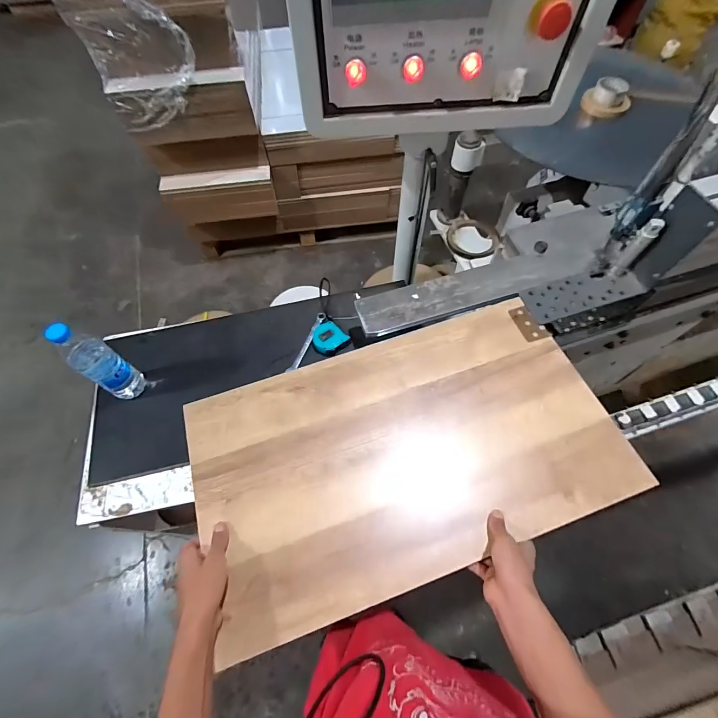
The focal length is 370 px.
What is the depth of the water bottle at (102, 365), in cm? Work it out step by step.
Endpoints: (46, 328), (143, 392)
True size ≈ 21.5 cm
Size in the image = √((143 - 46)² + (392 - 328)²) = 116 px
Depth = focal length × true size / size in the image = 370 × 21.5 / 116 = 68.6 cm
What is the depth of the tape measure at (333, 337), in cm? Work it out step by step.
Endpoints: (317, 325), (343, 348)
True size ≈ 7.7 cm
Size in the image = √((343 - 317)² + (348 - 325)²) = 35 px
Depth = focal length × true size / size in the image = 370 × 7.7 / 35 = 81.4 cm
